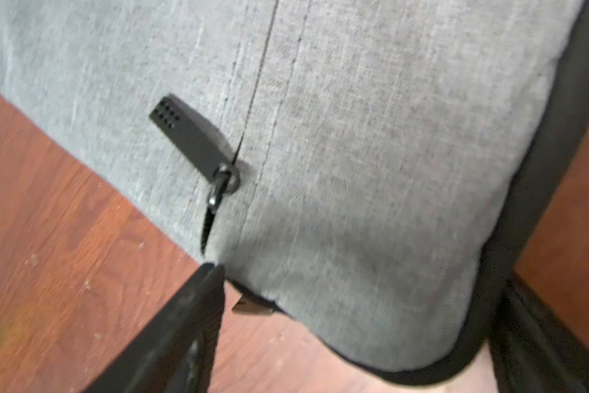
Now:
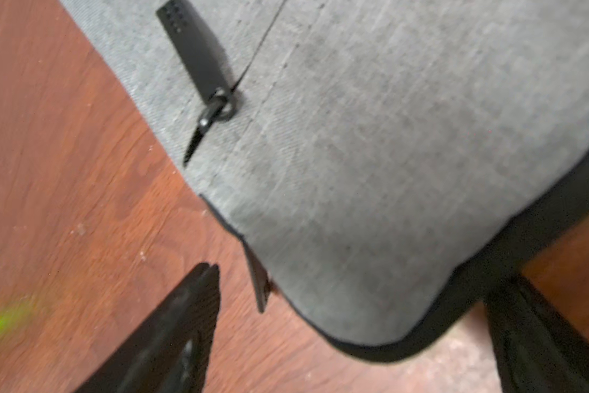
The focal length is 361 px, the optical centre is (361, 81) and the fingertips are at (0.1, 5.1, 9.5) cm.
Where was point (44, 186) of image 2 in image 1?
[3, 219]
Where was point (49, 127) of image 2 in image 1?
[11, 163]
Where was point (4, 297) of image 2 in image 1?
out of view
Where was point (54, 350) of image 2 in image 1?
[3, 378]
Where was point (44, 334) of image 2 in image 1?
out of view
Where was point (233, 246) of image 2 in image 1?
[168, 275]
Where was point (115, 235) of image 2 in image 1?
[64, 266]
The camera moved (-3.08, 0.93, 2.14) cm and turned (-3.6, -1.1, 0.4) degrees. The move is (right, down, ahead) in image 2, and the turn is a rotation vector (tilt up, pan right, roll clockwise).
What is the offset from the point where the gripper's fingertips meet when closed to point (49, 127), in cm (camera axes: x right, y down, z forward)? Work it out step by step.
Same point in image 1: (11, 163)
Lens distortion: small, but non-square pixels can throw off triangulation
Depth: about 18.9 cm
Right of the camera = (x - centre x) * depth / focal length = (49 - 361) * 18.9 / 361 = -16.3 cm
Down from the camera = (y - centre y) * depth / focal length = (127 - 81) * 18.9 / 361 = 2.4 cm
From the fingertips = (right, down, depth) - fingertips = (-16.3, 2.4, 18.9) - (0.1, 5.1, 9.5) = (-16.4, -2.7, 9.4) cm
Between the fingers? no
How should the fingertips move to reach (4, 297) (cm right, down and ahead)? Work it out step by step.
Same point in image 1: out of view, so can't triangulate
Depth: about 21.0 cm
Right of the camera: about -20.9 cm
Down from the camera: about 11.8 cm
From the fingertips = (right, down, depth) - fingertips = (-20.9, 11.8, 21.0) - (0.1, 5.1, 9.5) = (-21.0, 6.7, 11.5) cm
Between the fingers? no
